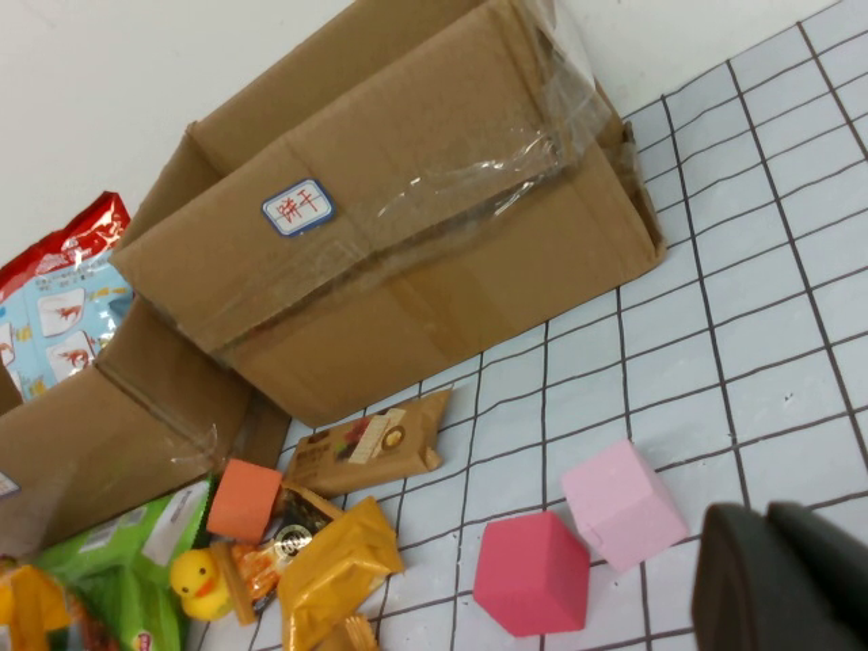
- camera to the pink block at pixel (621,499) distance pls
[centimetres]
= 34.3
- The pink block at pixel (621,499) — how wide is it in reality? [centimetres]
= 4.3
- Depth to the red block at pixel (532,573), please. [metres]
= 0.343
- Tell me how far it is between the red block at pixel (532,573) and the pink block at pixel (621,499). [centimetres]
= 4.8
